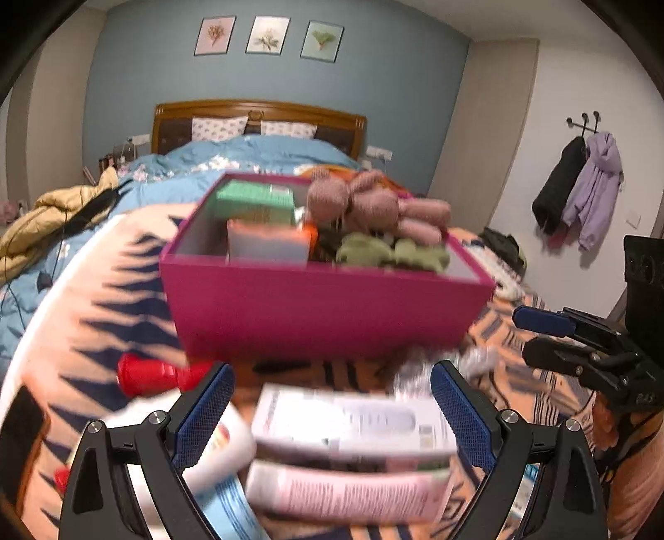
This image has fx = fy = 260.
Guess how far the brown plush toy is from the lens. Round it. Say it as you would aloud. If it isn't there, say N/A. Thirty centimetres.
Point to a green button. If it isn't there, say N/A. N/A
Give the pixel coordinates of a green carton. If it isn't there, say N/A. x=257, y=199
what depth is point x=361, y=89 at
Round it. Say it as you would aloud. One hundred sixty-three centimetres.
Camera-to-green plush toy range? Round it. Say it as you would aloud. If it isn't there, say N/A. Twenty-five centimetres.
